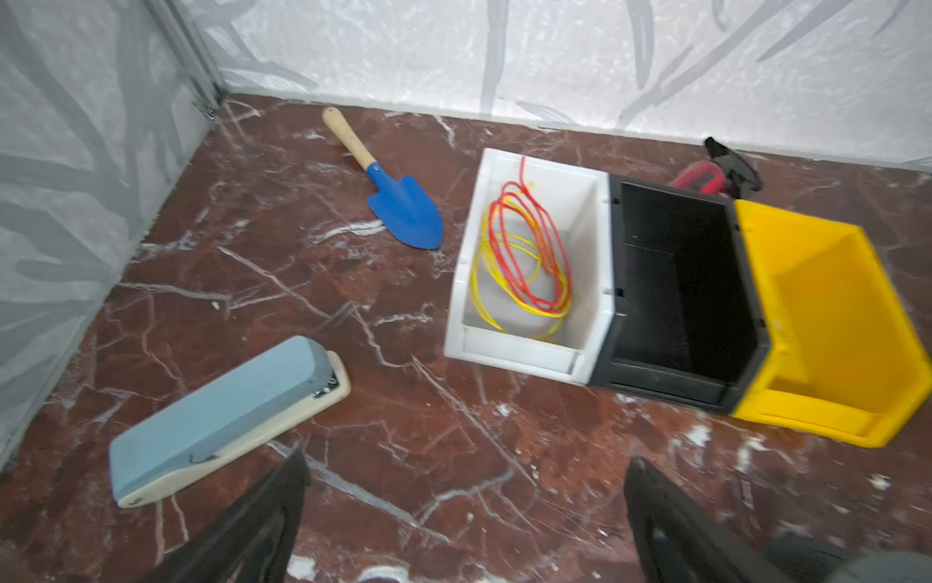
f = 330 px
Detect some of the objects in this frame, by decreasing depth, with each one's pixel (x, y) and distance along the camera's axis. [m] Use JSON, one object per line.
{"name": "red and black tool", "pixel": [726, 174], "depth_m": 0.402}
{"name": "blue hand trowel", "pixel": [403, 206], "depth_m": 0.367}
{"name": "white plastic bin", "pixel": [576, 199], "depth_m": 0.326}
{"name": "black plastic bin", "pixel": [688, 326], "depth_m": 0.324}
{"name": "red and yellow wire", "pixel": [497, 247], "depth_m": 0.257}
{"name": "light blue stapler", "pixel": [238, 412], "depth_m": 0.213}

